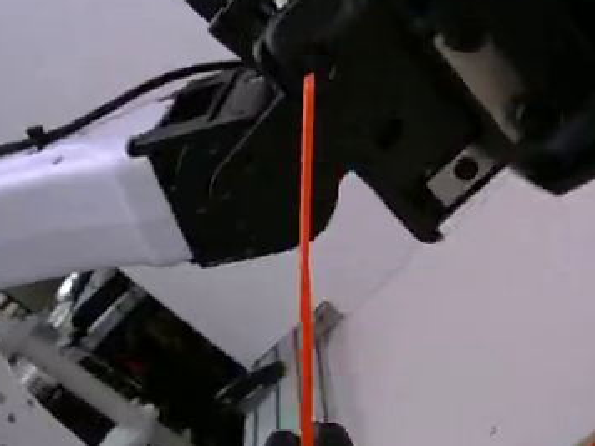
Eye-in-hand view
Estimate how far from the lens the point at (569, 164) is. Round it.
13 cm
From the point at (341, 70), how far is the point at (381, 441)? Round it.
59 cm
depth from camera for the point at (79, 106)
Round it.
79 cm
